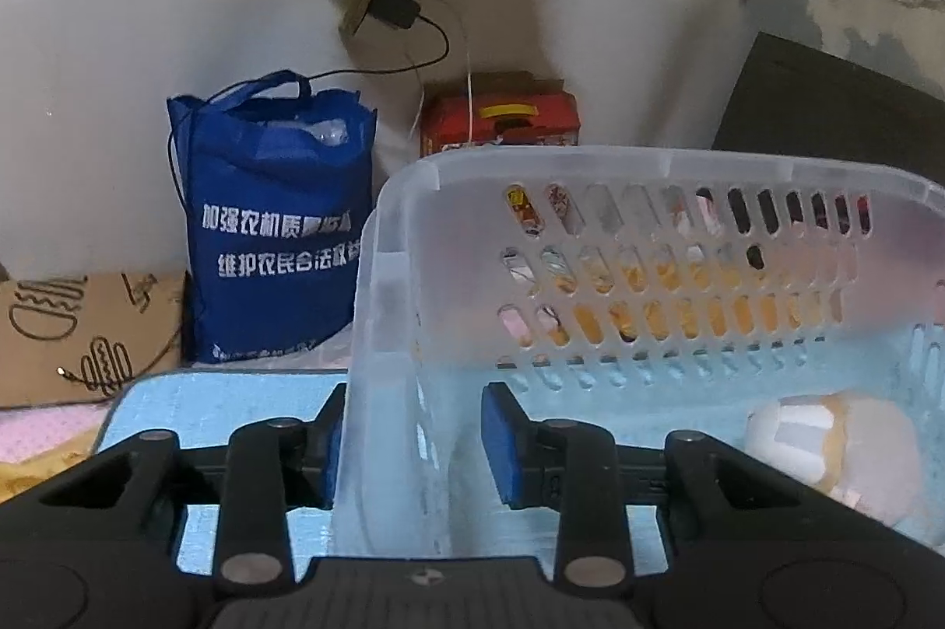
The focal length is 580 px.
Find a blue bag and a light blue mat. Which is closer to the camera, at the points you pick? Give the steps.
Blue bag: at (274, 220), depth ≈ 69.2 cm
Light blue mat: at (204, 399), depth ≈ 28.7 cm
Compare the depths: 28.7 < 69.2
Closer to the camera: light blue mat
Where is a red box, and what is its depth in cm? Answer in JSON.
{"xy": [500, 113], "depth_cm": 88.6}
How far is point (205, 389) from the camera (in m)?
0.293
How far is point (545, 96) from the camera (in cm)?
93.1
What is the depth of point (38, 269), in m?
0.745
